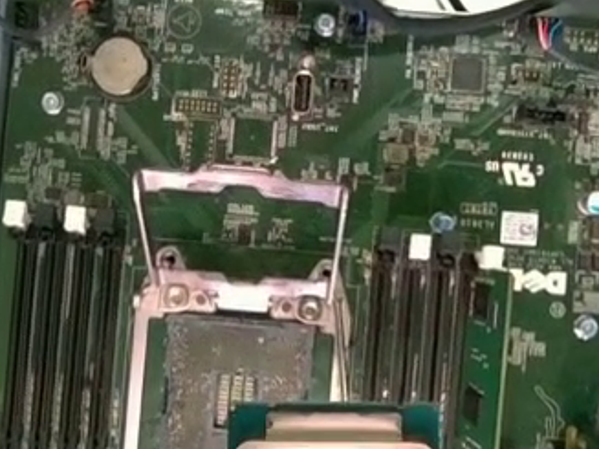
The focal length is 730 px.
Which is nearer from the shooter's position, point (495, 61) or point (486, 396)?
point (486, 396)

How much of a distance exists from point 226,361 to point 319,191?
0.222 ft

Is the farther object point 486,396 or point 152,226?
point 152,226

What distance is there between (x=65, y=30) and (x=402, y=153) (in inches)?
5.04

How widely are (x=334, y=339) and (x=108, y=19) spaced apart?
139 millimetres

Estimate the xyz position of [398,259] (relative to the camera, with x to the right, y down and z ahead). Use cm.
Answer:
(3.4, 1.2, 25.1)

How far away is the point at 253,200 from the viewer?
0.26 meters

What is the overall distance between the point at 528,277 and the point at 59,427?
0.566ft

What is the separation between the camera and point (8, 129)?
256 mm

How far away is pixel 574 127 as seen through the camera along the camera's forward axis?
0.844ft

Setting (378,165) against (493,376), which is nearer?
(493,376)

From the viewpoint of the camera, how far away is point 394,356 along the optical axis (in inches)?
9.97

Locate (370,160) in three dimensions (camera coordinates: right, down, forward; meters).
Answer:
(0.025, -0.023, 0.257)

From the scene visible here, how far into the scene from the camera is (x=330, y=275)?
25.3cm

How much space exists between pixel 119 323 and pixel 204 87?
88mm

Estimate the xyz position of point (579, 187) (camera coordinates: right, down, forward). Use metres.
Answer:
(0.099, -0.013, 0.257)

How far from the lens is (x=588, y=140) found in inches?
10.13

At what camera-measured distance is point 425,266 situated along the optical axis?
251 millimetres

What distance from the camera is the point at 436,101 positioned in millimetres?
257

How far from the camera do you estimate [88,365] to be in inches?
10.08

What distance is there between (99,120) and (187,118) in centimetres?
3.1
